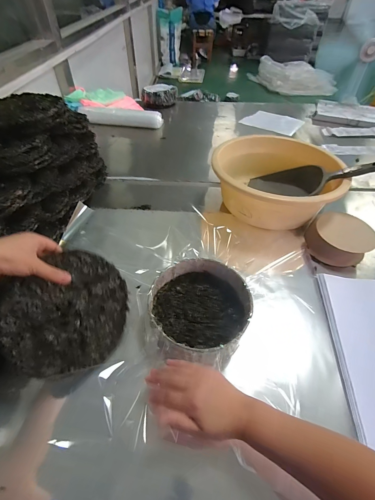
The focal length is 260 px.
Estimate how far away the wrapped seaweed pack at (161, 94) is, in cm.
133.5
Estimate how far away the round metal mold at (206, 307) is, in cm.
49.8
